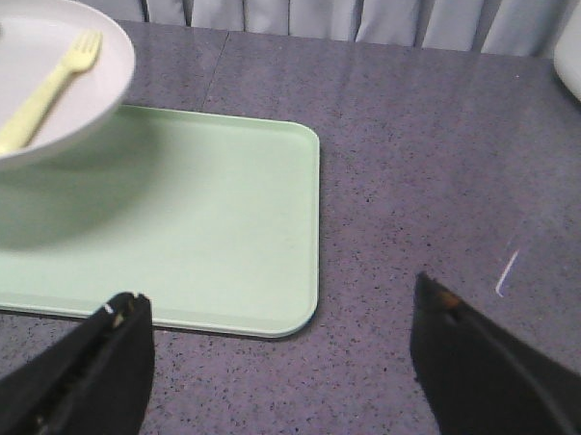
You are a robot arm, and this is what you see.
Is the light-green tray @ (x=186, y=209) positioned to the left or right of the gripper in this frame?
Left.
fingers to the yellow fork how far
34.1 centimetres.
Depth to the light-green tray, please.
42.3 centimetres.
